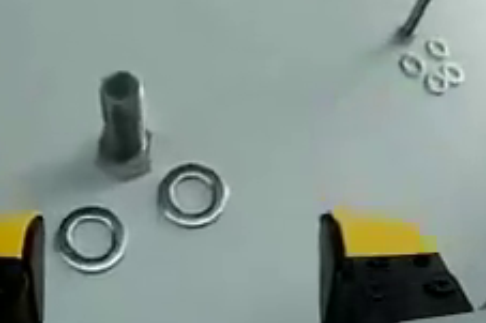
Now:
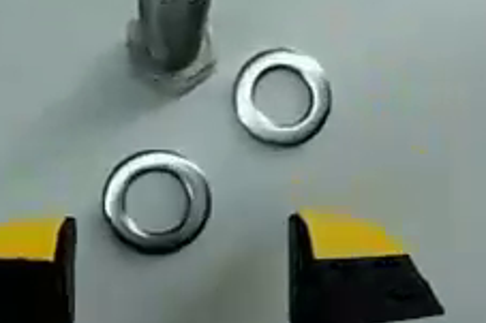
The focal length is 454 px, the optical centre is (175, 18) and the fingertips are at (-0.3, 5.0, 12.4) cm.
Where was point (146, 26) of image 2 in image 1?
[106, 128]
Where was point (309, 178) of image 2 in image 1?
[201, 250]
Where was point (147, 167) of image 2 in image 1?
[90, 218]
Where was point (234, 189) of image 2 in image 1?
[147, 245]
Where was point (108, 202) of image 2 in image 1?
[60, 233]
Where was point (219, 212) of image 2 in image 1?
[133, 257]
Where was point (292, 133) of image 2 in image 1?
[194, 220]
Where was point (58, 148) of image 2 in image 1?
[26, 198]
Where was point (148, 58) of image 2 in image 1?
[105, 150]
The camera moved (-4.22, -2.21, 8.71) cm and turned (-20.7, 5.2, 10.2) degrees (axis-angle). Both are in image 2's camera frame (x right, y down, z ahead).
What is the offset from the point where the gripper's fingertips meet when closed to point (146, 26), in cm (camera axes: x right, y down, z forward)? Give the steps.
Same point in image 1: (106, 128)
Lens distortion: small
With the camera's turn undone = (106, 128) rotated by (20.7, -5.2, -10.2) degrees = (71, -23)
Disparity in x = 71 − 146 = -75 px
Pixels from centre = 71 − 175 = -104 px
Depth = (focal length × move right − pixels from centre × move ahead) / disparity = (454 × (-4.22) − (-104) × 8.71) / (-75) = (-1915.88 − (-905.84)) / (-75) = -1010.04 / (-75) = 13.5 cm
Right of the camera = (x − centre x) × depth / focal length = (146 − 175) × 13.5 / 454 = -0.9 cm
Down from the camera = (y − centre y) × depth / focal length = (26 − 18) × 13.5 / 454 = 0.2 cm
Offset = (right, down, depth) − fingertips = (-0.9, 0.2, 13.5) − (-0.3, 5.0, 12.4) = (-0.6, -4.8, 1.1) cm
Between the fingers? no
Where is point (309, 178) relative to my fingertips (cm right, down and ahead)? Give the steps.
Same point in image 1: (201, 250)
Lens distortion: noticeable, but triangulation still works here
With the camera's turn undone = (201, 250) rotated by (20.7, -5.2, -10.2) degrees = (182, 65)
Disparity in x = 182 − 309 = -127 px
Pixels from centre = 182 − 175 = 7 px
Depth = (focal length × move right − pixels from centre × move ahead) / disparity = (454 × (-4.22) − 7 × 8.71) / (-127) = (-1915.88 − 60.97) / (-127) = -1976.85 / (-127) = 15.6 cm
Right of the camera ≈ 5.0 cm
Down from the camera ≈ 6.0 cm
Offset = (right, down, depth) − fingertips = (5.0, 6.0, 15.6) − (-0.3, 5.0, 12.4) = (5.3, 1.0, 3.2) cm
Between the fingers? no
